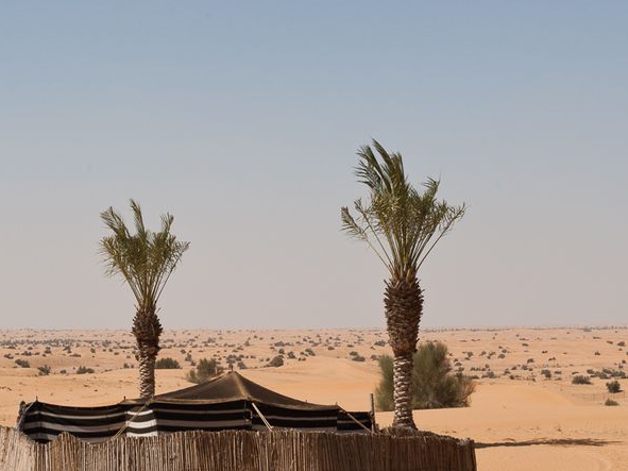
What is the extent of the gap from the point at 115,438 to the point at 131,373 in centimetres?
4747

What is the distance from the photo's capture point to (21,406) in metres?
27.0

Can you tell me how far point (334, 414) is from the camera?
25.8 m

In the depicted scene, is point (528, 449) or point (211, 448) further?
point (528, 449)

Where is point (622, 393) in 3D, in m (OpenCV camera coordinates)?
(15.47, 7.97, 58.55)

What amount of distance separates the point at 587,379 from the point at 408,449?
49.1m

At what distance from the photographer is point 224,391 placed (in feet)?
84.3

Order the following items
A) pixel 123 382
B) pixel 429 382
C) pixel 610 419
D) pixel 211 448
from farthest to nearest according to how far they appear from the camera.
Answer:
1. pixel 123 382
2. pixel 429 382
3. pixel 610 419
4. pixel 211 448

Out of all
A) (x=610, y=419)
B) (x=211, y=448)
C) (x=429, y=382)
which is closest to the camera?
(x=211, y=448)

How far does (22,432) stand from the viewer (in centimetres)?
2522

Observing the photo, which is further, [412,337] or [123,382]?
[123,382]

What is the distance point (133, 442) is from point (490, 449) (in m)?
13.5

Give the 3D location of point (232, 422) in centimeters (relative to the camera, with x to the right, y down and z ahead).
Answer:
(-174, 397, 2444)

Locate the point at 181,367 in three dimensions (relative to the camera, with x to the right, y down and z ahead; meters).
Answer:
(-9.14, 9.08, 79.20)

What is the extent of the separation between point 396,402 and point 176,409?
7119 millimetres

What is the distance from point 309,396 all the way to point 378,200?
84.8 ft

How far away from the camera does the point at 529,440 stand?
33.9m

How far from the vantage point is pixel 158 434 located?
2235 centimetres

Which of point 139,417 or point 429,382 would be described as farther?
point 429,382

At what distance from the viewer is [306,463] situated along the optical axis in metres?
21.1

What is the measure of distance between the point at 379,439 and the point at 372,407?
8285 mm

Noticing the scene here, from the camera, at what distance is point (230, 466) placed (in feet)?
68.7

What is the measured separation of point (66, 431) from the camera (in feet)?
86.9
